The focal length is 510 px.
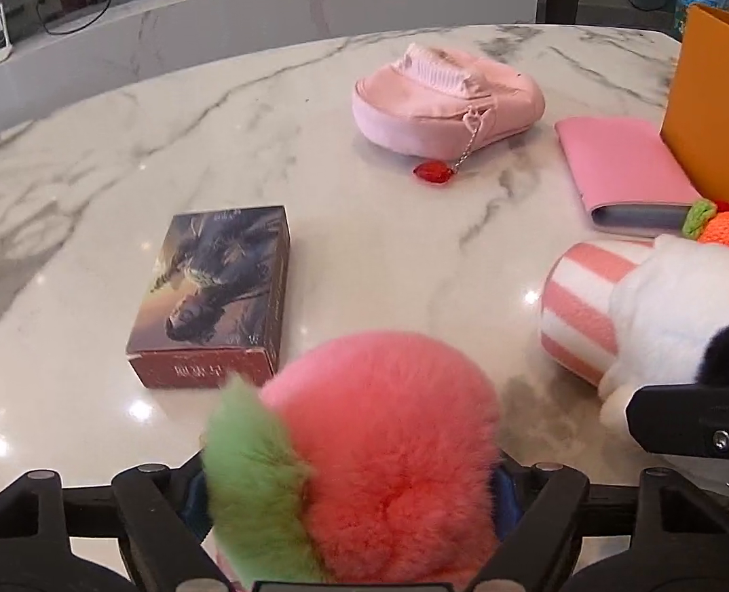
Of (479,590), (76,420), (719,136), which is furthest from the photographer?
(719,136)

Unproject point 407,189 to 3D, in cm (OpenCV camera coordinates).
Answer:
(2.4, -5.9, 27.9)

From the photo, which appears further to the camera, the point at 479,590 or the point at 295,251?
the point at 295,251

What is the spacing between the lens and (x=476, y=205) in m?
0.267

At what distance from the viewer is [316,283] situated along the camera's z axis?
0.231m

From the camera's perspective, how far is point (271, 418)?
0.106 meters

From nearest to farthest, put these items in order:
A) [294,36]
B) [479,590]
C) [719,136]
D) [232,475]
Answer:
[479,590], [232,475], [719,136], [294,36]

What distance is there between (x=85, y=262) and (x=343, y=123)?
192 millimetres

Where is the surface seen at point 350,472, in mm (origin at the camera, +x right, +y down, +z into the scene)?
(-3, 37, 102)

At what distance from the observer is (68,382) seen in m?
0.197

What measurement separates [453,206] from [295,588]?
0.232 meters

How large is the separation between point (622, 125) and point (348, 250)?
0.205 m

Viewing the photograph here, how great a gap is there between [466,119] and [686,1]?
2.227 metres

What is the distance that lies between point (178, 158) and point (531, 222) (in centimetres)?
23.0

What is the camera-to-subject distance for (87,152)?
0.345m

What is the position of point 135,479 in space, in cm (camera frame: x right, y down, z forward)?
(-4.6, 3.6, 8.9)

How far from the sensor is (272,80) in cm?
40.3

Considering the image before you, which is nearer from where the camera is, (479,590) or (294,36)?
(479,590)

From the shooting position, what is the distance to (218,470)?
9.8 cm

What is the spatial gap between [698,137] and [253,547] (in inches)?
12.48

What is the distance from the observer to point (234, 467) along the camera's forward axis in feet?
0.321

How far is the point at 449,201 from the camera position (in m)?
0.269
